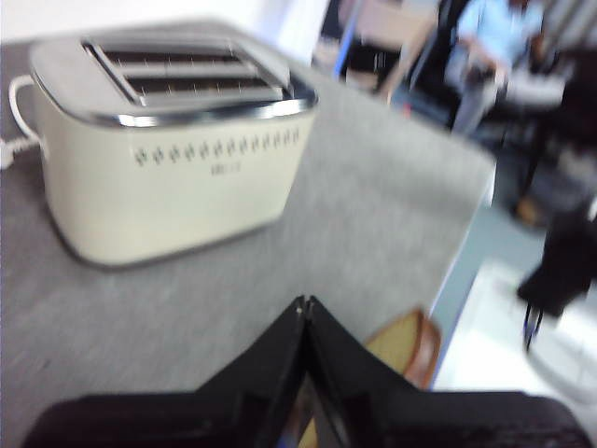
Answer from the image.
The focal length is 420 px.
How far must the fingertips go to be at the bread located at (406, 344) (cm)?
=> Something like 19.4 centimeters.
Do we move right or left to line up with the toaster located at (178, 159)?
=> left
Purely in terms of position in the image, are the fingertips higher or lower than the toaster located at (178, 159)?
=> The fingertips are lower in the image.
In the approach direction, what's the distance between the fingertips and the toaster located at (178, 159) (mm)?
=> 244 millimeters or so.
